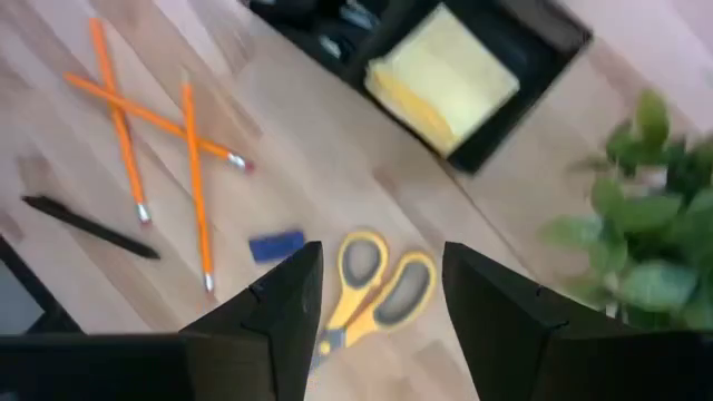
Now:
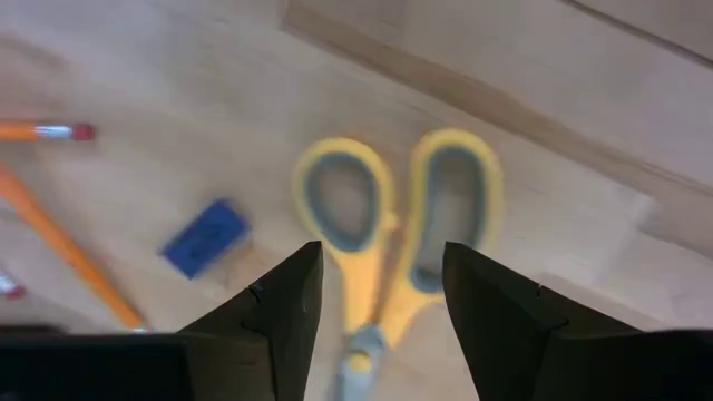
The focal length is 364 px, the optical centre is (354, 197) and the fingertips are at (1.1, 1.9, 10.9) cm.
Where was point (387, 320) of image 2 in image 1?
[351, 330]
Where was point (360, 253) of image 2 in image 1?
[355, 290]
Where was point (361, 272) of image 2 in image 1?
[351, 300]
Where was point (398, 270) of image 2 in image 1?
[369, 307]
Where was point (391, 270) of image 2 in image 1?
[365, 306]
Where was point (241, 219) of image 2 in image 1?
[303, 244]
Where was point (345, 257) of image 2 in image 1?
[347, 289]
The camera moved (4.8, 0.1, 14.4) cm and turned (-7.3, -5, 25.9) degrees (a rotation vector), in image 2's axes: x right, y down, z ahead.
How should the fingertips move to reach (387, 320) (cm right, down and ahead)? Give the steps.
Same point in image 1: (351, 330)
Lens distortion: small
Without the rotation = (351, 330) rotated by (7.3, 5, -25.9) degrees = (428, 263)
Parallax in y = 263 - 320 = -57 px
Pixels from centre = 263 - 197 = 66 px
Depth = (focal length × move down - pixels from centre × move ahead) / parallax = (364 × 0.1 - 66 × 14.4) / (-57) = (36.4 - 950.4) / (-57) = -914 / (-57) = 16.0 cm
Right of the camera = (x - centre x) × depth / focal length = (387 - 354) × 16.0 / 364 = 1.5 cm
Down from the camera = (y - centre y) × depth / focal length = (320 - 197) × 16.0 / 364 = 5.4 cm
From the fingertips = (right, down, depth) - fingertips = (1.5, 5.4, 16.0) - (1.1, 1.9, 10.9) = (0.4, 3.5, 5.1) cm
Would closing now pinch that exact spot? no
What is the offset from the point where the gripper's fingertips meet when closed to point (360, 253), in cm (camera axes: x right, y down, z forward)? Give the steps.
Same point in image 1: (355, 290)
Lens distortion: small
Without the rotation = (355, 290) rotated by (7.3, 5, -25.9) degrees = (415, 227)
Parallax in x = 415 - 360 = 55 px
Pixels from centre = 415 - 354 = 61 px
Depth = (focal length × move right - pixels from centre × move ahead) / parallax = (364 × 4.8 - 61 × 14.4) / 55 = (1747.2 - 878.4) / 55 = 868.8 / 55 = 15.8 cm
Right of the camera = (x - centre x) × depth / focal length = (360 - 354) × 15.8 / 364 = 0.3 cm
Down from the camera = (y - centre y) × depth / focal length = (253 - 197) × 15.8 / 364 = 2.4 cm
From the fingertips = (right, down, depth) - fingertips = (0.3, 2.4, 15.8) - (1.1, 1.9, 10.9) = (-0.8, 0.5, 4.9) cm
Would closing now pinch that exact spot? no
